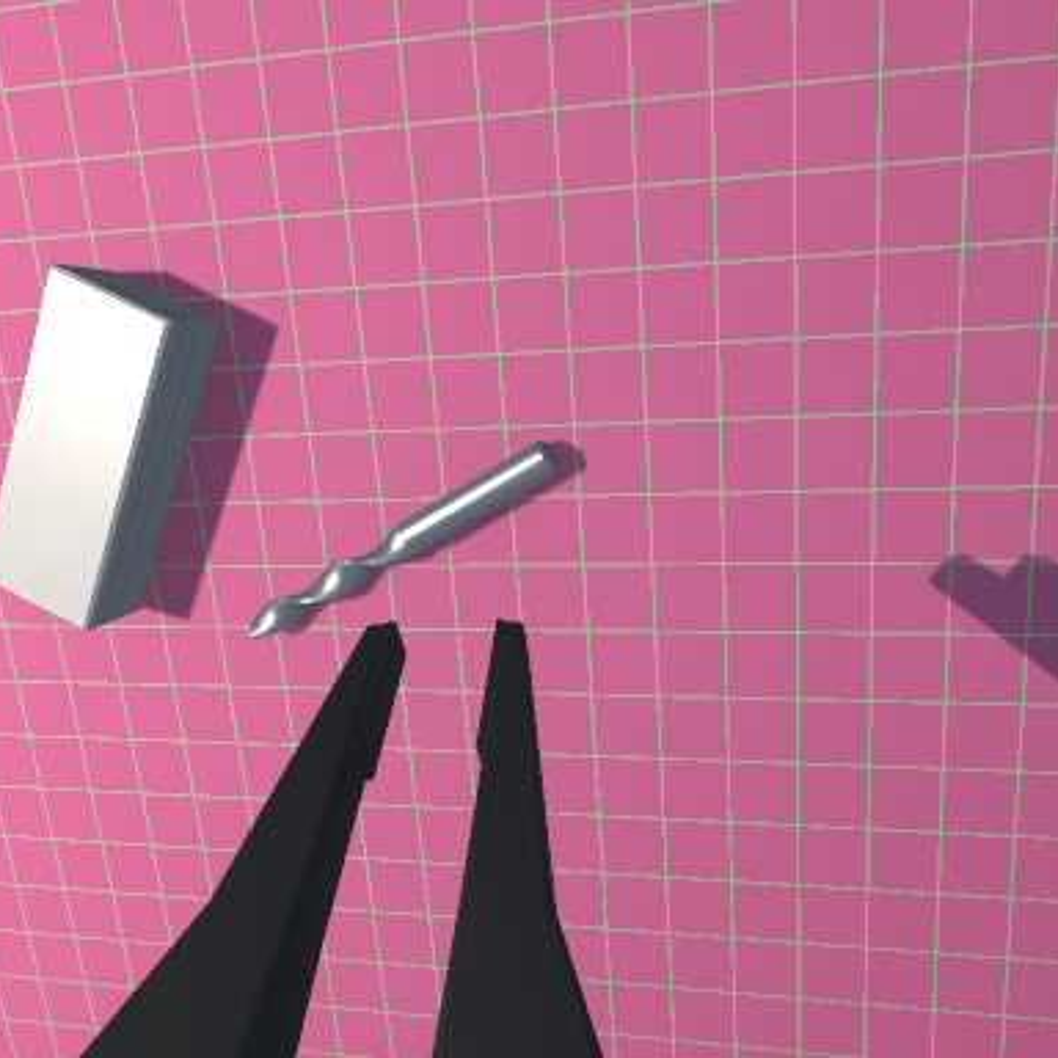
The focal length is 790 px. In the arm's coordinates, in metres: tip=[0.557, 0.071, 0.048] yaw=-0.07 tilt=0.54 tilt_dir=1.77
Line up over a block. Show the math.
Block: pixel (97, 444)
Going straight down, the gripper lands at: (588, 511)
Error right in the image ≈ -0.149 m
Error up in the image ≈ 0.024 m
Image right, in the arm's axes = (cos(yaw), sin(yaw)) = (cos(-0.07), sin(-0.07)) = (0.998, -0.070)
Image up, in the arm's axes = (-sin(yaw), cos(yaw)) = (0.070, 0.998)
Move = error right × image right + error up × image up = -0.149 × (0.998, -0.070) + 0.024 × (0.070, 0.998) = (-0.147, 0.034) m
Target = tip + move = (0.557, 0.071) + (-0.147, 0.034) = (0.410, 0.105) m
Length of the move = √((-0.147)² + 0.034²) = 0.151 m
Already lined up (within 0.02 m)? 0.151 ≥ 0.02, so no
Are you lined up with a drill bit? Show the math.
Drill bit: pixel (414, 535)
Going straight down, the gripper lands at: (588, 511)
Error right in the image ≈ -0.054 m
Error up in the image ≈ -0.007 m
Image right, in the arm's axes = (cos(yaw), sin(yaw)) = (cos(-0.07), sin(-0.07)) = (0.998, -0.070)
Image up, in the arm's axes = (-sin(yaw), cos(yaw)) = (0.070, 0.998)
Move = error right × image right + error up × image up = -0.054 × (0.998, -0.070) + (-0.007) × (0.070, 0.998) = (-0.054, -0.003) m
Target = tip + move = (0.557, 0.071) + (-0.054, -0.003) = (0.503, 0.068) m
Length of the move = √((-0.054)² + (-0.003)²) = 0.054 m
Lined up (within 0.02 m)? 0.054 ≥ 0.02, so no
